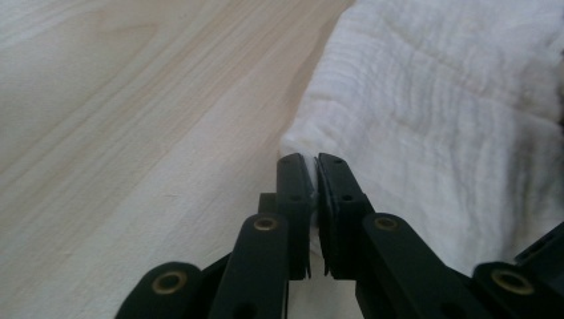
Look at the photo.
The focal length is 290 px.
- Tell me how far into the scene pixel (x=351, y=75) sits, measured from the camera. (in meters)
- 0.140 m
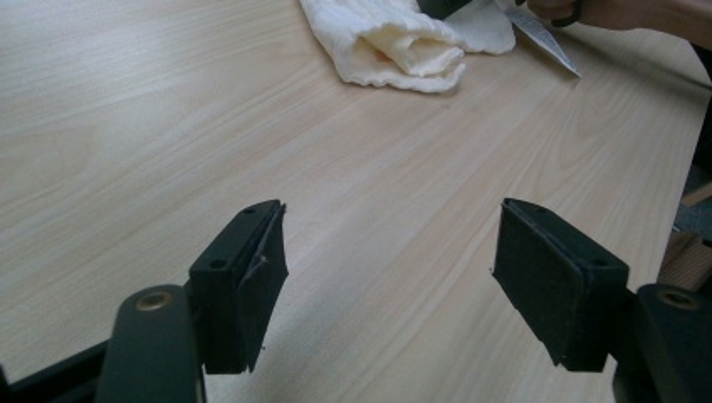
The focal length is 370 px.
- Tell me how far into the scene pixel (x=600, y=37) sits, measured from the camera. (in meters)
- 0.351 m
